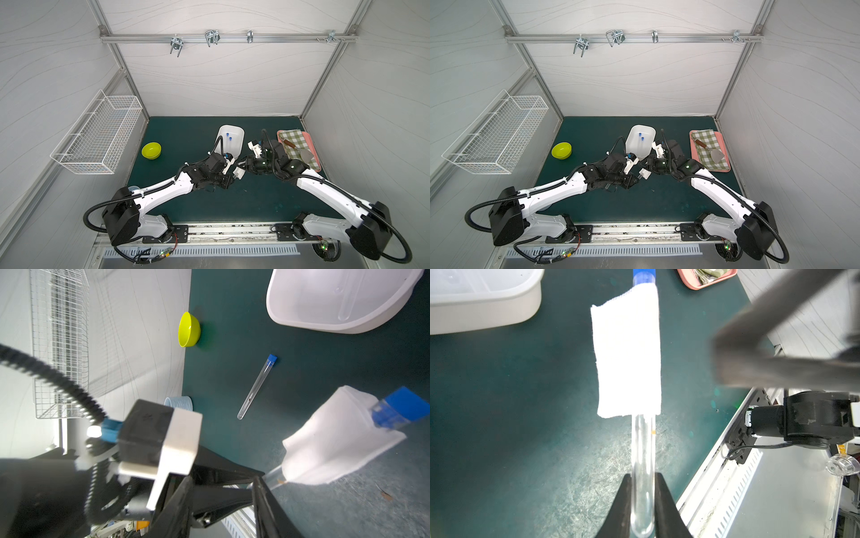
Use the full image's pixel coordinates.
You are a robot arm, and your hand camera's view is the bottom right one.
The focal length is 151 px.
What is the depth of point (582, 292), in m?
0.222
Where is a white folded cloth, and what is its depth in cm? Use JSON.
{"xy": [627, 350], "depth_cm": 8.3}
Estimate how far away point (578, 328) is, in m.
0.213
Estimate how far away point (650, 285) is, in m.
0.080
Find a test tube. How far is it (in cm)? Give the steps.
Pixel: (643, 446)
Edges: (630, 475), (654, 475)
Span in pixels = 654 - 630 = 24 px
Physical span ≈ 1.4 cm
Distance from the camera = focal length · physical span / span in pixels = 151 · 1.4 / 24 = 8.8 cm
